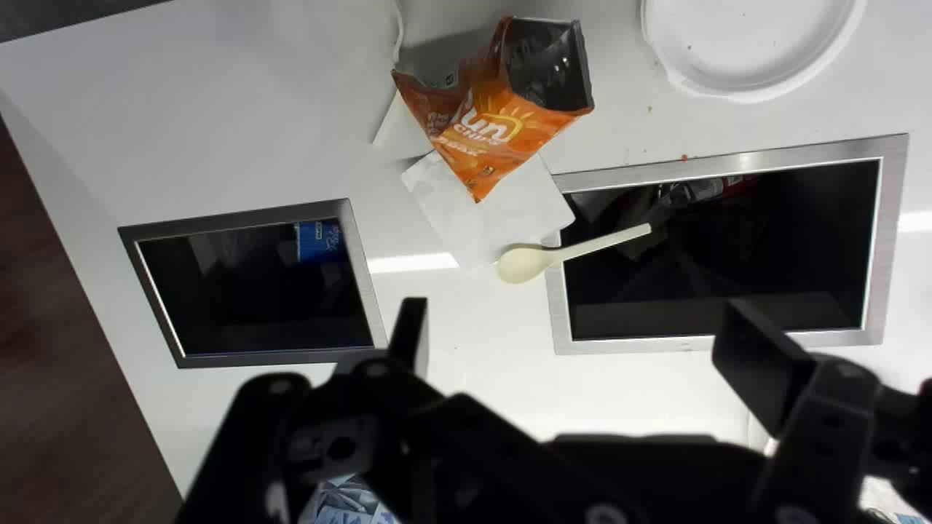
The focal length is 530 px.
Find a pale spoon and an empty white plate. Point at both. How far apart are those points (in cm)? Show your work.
Pale spoon: pixel (521, 266), depth ≈ 51.0 cm
Empty white plate: pixel (750, 43), depth ≈ 40.1 cm
Offset across the image ≈ 23.2 cm
Depth offset = 51.0 - 40.1 = 10.9 cm
Total distance = √(offset across the image² + depth offset²) = √(23.2² + 10.9²) = 25.6 cm
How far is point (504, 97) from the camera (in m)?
0.34
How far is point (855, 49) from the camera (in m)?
0.39
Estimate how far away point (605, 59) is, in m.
0.43
